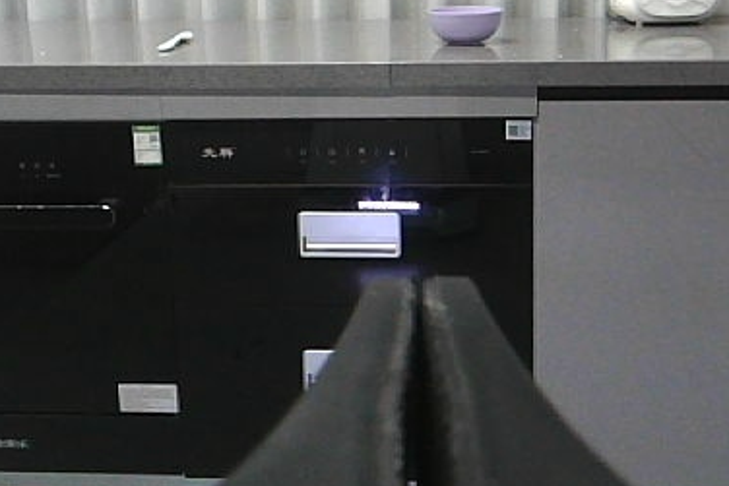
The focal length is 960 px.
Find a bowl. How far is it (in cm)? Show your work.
Position in the image: (464, 24)
Opposite edges: (431, 25), (499, 25)
Size in the image = 499 − 431 = 68 px
True size ≈ 11.4 cm
Depth = focal length × true size ÷ size in the image = 960 × 11.4 ÷ 68 = 160.9 cm
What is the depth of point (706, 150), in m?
1.460
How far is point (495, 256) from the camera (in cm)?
152.2
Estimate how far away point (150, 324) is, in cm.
157.9
